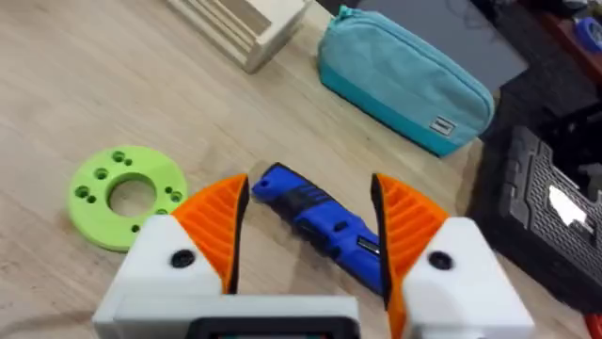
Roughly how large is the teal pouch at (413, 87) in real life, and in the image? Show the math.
Real size ~ 23.5 cm
Edges: (326, 33), (482, 131)
Size in the image = sqrt((482 - 326)**2 + (131 - 33)**2) = 184 px
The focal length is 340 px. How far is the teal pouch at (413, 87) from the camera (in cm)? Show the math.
Distance from the camera = focal length * real size / size in the image = 340 * 23.5 / 184 = 43.4 cm
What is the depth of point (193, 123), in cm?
34.4
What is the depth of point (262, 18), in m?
0.362
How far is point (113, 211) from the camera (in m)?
0.287
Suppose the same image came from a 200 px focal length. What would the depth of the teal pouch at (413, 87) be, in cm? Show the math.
Distance from the camera = focal length * real size / size in the image = 200 * 23.5 / 184 = 25.5 cm
